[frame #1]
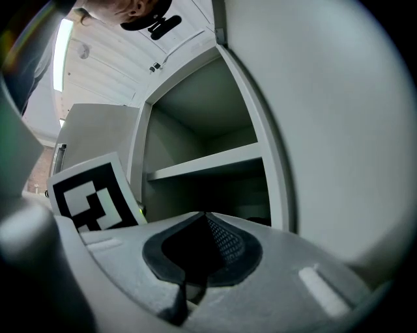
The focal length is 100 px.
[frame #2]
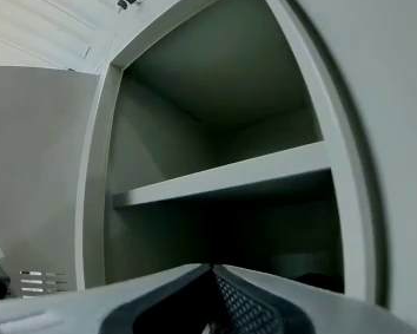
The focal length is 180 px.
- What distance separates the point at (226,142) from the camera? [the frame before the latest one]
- 0.507 metres
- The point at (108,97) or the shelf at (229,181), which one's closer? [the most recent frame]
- the shelf at (229,181)
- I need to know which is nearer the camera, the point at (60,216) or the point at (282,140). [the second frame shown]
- the point at (60,216)
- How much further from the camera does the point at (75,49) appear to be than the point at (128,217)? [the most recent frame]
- 1.193 metres
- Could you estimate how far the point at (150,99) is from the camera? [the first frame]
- 0.230 metres
